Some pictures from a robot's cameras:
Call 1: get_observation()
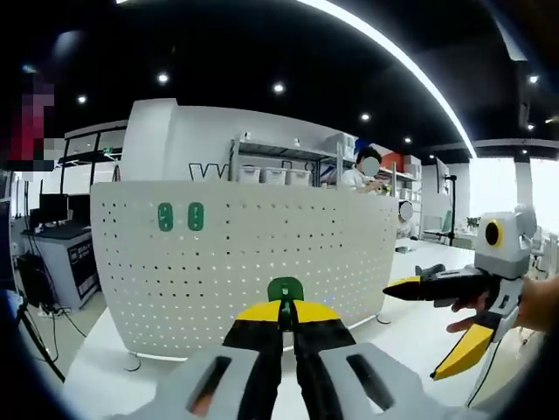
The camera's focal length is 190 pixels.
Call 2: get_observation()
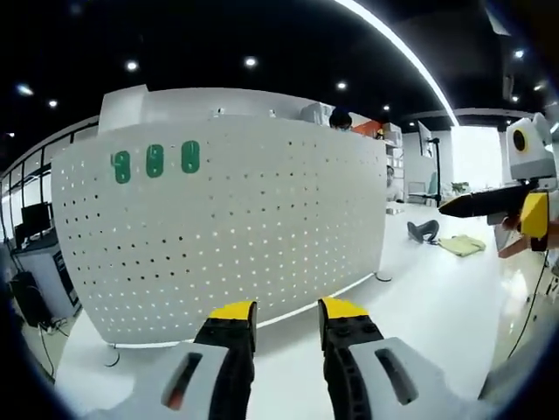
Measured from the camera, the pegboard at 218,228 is 252mm away.
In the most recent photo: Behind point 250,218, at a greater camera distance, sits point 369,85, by 2373mm.
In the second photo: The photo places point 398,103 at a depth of 3119mm.
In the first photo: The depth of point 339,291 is 392mm.
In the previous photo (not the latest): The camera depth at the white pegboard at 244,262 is 304mm.
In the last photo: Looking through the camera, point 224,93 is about 2323mm away.
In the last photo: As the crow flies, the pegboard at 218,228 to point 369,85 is 3889mm.
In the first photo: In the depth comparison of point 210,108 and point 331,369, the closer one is point 331,369.
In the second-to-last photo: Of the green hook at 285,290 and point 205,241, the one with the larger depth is point 205,241.
